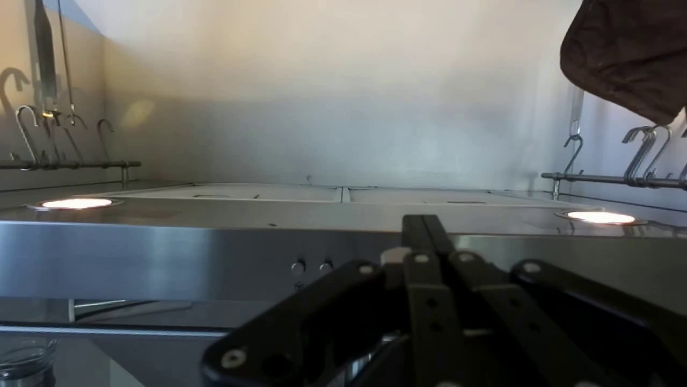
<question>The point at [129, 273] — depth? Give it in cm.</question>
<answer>24.7cm</answer>
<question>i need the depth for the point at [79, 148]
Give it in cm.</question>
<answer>55.8cm</answer>
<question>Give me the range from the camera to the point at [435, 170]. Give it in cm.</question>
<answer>72.5cm</answer>
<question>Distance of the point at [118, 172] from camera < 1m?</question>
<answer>Yes</answer>
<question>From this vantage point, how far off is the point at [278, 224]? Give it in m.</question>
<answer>0.258m</answer>
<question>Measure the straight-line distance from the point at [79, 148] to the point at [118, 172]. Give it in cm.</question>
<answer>11.3cm</answer>
